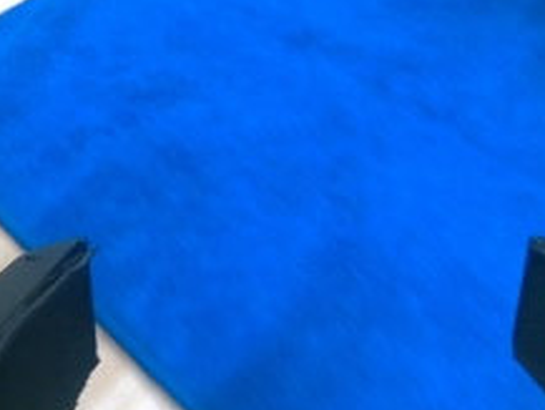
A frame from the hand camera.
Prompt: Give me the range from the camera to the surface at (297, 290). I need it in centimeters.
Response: Roughly 17.4cm.

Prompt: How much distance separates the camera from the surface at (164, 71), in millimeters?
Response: The depth is 239mm.

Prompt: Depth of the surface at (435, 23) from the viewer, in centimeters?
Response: Roughly 27.2cm from the viewpoint.

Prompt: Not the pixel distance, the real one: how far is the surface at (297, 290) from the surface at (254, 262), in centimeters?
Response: Approximately 1.7cm.

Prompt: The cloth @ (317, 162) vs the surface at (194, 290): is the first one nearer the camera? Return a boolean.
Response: False

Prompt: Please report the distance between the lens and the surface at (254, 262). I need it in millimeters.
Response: About 180mm from the camera.

